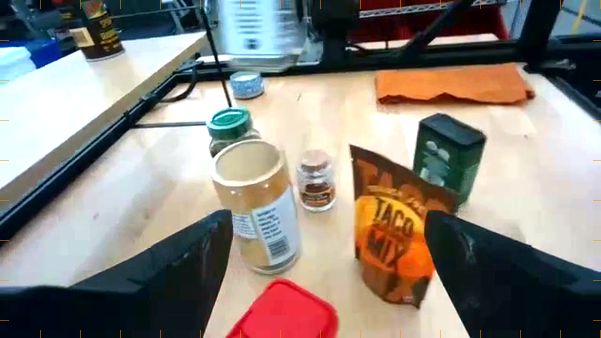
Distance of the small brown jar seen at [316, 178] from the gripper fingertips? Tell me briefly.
Estimated at 20.6 centimeters.
